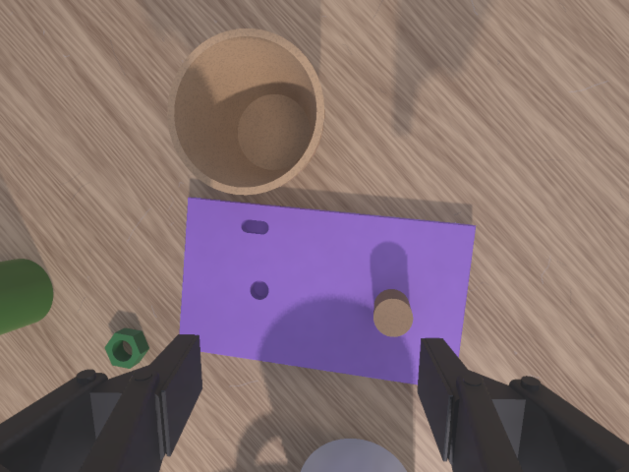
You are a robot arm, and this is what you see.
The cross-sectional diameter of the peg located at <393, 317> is 1.8 cm.
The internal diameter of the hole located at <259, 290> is 1.0 cm.
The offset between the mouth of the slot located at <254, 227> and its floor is 0.8 cm.
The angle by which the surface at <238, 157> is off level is 74 deg.
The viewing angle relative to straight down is 10 deg.
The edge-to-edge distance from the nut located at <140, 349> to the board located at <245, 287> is 2.3 cm.
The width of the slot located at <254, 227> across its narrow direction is 0.7 cm.
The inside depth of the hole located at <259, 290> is 0.8 cm.
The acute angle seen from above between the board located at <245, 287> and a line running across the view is 5 deg.
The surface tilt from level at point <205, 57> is 83 deg.
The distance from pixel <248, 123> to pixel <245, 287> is 8.7 cm.
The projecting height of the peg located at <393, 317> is 2.1 cm.
